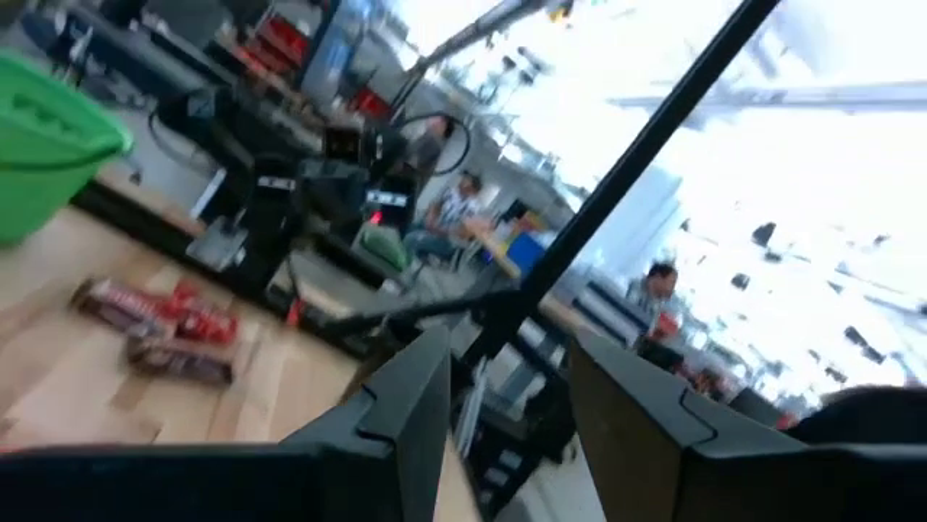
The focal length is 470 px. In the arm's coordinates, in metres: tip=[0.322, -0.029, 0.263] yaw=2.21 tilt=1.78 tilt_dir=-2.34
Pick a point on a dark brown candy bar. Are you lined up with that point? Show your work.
Dark brown candy bar: pixel (178, 357)
Where the gripper would land if lowered straight down: below the picture
Offset right in the picture: about -0.164 m
Offset up in the picture: about 0.309 m
Picture right, in the arm's axes = (cos(yaw), sin(yaw)) = (cos(2.21), sin(2.21)) = (-0.597, 0.803)
Picture up, in the arm's axes = (-sin(yaw), cos(yaw)) = (-0.803, -0.597)
Move = offset right * picture right + offset up * picture up = -0.164 * (-0.597, 0.803) + 0.309 * (-0.803, -0.597) = (-0.150, -0.316) m
Target = tip + move = (0.322, -0.029) + (-0.150, -0.316) = (0.172, -0.345) m
Length of the move = sqrt((-0.150)^2 + (-0.316)^2) = 0.350 m
Lined up (within 0.02 m)? 0.350 >= 0.02, so no
